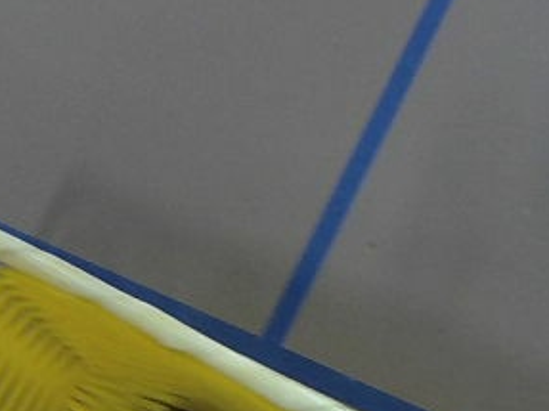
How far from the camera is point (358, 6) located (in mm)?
384

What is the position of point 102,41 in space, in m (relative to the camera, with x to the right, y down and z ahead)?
(-0.077, -0.074, 0.420)

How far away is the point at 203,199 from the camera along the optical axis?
382mm

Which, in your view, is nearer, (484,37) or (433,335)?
(433,335)

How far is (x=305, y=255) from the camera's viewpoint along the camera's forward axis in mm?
361

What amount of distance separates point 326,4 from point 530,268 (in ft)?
0.483

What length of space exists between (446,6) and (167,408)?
0.202m

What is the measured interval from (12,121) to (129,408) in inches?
5.77

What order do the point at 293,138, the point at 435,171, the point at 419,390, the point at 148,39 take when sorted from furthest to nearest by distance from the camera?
1. the point at 148,39
2. the point at 293,138
3. the point at 435,171
4. the point at 419,390

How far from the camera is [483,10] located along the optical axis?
366 mm

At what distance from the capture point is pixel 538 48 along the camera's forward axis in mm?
354

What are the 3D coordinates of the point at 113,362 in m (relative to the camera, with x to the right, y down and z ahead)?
(-0.061, 0.060, 0.350)

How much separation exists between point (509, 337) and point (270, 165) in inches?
4.86

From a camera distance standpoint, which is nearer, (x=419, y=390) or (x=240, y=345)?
(x=419, y=390)

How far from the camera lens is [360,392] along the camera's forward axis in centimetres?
33.9

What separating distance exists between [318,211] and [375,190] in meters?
0.025

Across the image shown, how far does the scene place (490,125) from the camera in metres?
0.352

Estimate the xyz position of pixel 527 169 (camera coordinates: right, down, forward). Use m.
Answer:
(0.100, -0.015, 0.342)

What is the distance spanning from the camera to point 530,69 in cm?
35.2

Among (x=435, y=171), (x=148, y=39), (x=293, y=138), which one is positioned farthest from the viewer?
(x=148, y=39)

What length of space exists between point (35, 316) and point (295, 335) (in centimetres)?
9.8

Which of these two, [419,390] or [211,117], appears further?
[211,117]

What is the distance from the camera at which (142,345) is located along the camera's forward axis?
0.315 m
